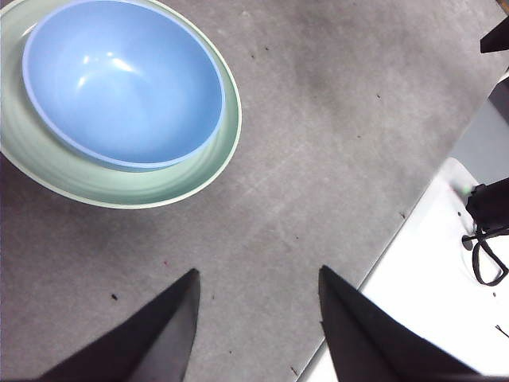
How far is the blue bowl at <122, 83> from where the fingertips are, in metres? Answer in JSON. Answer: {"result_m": 0.27}
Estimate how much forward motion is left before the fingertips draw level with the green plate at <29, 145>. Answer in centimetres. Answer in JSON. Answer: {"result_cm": 15}
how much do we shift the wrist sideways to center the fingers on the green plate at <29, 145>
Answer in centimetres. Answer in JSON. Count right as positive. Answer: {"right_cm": -17}
